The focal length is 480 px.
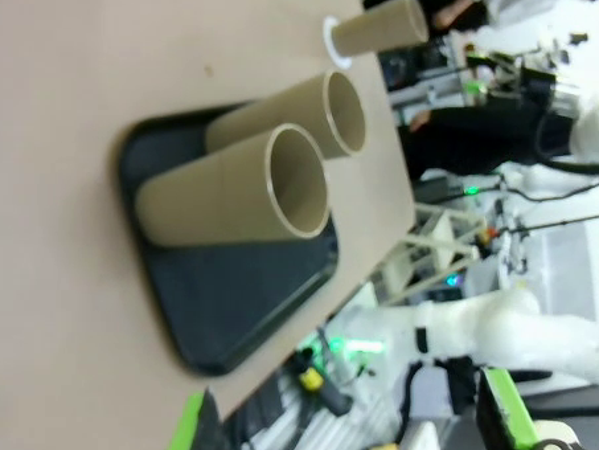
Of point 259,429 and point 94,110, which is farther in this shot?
point 259,429

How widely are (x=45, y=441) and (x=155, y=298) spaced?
16.7 cm

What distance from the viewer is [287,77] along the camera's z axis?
67.1cm

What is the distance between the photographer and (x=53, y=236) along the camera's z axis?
1.134 feet

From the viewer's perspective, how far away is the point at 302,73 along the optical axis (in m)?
0.712

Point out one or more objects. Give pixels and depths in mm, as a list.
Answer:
- black tray (232, 286): 515 mm
- cups (237, 196): 342 mm

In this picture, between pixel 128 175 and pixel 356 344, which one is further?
pixel 356 344

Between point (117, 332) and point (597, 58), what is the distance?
3.862m

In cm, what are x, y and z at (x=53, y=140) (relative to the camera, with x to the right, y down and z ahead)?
(-20.1, -6.7, 35.4)

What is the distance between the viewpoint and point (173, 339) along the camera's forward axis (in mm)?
423

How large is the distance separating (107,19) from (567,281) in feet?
9.590

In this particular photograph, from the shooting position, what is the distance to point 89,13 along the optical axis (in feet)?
1.283

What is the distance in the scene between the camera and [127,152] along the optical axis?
0.413m

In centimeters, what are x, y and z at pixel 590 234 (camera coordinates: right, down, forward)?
(186.6, 7.3, 270.0)

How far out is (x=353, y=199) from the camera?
2.618 ft

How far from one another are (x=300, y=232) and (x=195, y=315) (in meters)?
0.173

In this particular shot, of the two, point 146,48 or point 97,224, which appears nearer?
point 97,224

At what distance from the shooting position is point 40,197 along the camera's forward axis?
0.339 metres
